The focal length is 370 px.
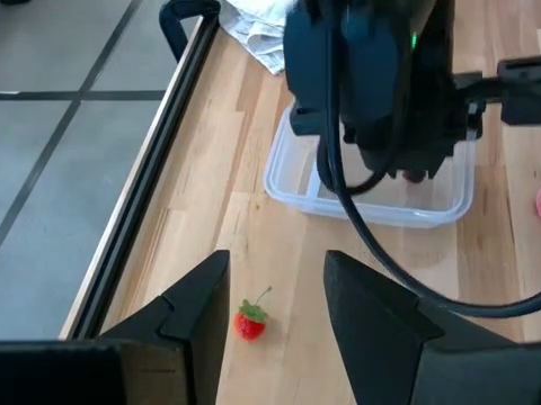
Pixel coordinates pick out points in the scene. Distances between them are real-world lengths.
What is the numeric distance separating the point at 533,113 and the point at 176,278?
1.028 feet

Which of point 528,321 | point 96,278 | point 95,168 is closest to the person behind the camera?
point 528,321

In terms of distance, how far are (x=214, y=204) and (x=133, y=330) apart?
1.117 ft

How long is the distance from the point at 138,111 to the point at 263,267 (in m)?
1.71

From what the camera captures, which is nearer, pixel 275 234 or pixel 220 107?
pixel 275 234

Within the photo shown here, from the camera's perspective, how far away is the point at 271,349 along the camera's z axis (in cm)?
31.1

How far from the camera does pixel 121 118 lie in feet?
6.00

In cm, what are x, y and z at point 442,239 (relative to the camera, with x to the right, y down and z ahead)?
(15.2, 3.3, 33.1)

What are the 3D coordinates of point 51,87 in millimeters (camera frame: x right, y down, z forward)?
(-1309, -689, 2099)

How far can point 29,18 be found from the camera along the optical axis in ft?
8.51

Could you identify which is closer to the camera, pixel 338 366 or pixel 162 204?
pixel 338 366

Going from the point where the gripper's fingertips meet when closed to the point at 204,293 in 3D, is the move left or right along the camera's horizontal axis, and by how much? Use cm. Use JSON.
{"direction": "left", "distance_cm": 1.8}

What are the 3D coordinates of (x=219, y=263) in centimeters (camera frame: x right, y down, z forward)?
(-1.3, 1.6, 9.4)

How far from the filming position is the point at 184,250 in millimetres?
375

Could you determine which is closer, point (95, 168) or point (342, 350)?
point (342, 350)

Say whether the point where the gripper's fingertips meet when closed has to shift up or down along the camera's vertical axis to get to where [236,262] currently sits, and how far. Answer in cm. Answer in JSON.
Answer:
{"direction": "down", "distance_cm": 3.9}

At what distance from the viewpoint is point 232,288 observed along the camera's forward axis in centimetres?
34.5

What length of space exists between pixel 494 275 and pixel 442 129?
14.8cm

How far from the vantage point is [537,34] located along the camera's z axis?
1.397 ft

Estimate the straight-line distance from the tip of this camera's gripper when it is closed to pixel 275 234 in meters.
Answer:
0.26

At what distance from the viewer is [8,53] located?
2.40 metres

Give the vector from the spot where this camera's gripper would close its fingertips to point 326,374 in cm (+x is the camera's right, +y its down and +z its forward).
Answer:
(4.1, 11.8, 18.5)

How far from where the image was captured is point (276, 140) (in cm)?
41.3

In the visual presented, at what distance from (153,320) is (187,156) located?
0.39m

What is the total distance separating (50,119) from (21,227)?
0.68 metres

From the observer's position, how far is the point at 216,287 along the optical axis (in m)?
0.08

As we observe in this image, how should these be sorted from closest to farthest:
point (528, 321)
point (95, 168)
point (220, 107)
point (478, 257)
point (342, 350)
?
point (342, 350)
point (528, 321)
point (478, 257)
point (220, 107)
point (95, 168)
